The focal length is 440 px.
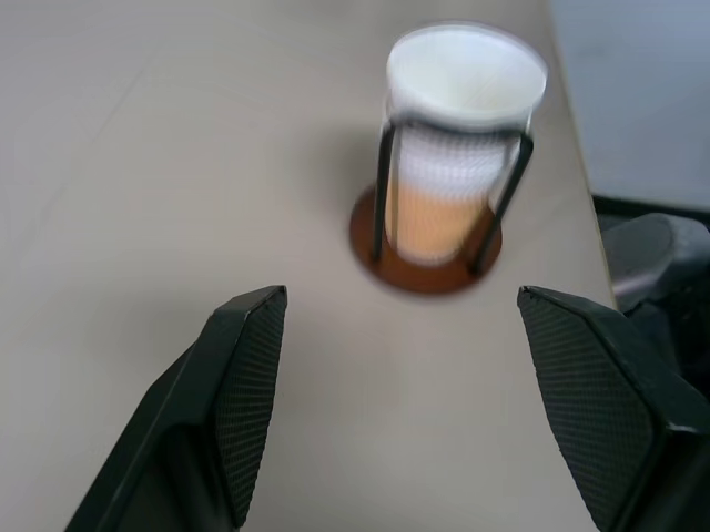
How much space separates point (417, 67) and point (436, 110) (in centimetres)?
3.4

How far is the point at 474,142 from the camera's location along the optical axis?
0.671 feet

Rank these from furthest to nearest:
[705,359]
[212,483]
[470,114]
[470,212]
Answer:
1. [705,359]
2. [470,212]
3. [470,114]
4. [212,483]

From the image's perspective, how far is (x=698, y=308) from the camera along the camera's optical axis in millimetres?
396

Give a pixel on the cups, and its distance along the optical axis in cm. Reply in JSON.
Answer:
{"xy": [457, 166], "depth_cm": 21.8}

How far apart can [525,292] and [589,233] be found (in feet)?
0.795

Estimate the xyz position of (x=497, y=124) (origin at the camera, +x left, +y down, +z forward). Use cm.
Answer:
(-6.5, -6.6, 19.9)

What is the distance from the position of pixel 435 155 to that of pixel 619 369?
16.7 centimetres

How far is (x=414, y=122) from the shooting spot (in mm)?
208

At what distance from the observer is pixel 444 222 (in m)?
0.254

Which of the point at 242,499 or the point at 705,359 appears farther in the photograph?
the point at 705,359

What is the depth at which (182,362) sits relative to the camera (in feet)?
0.226

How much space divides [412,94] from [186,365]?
6.91 inches

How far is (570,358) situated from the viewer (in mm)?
79

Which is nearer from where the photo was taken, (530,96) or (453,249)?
(530,96)

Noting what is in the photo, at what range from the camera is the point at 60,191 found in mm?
321

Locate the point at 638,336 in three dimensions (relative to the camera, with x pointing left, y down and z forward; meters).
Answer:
(-0.046, 0.011, 0.070)

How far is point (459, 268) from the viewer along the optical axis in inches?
11.13
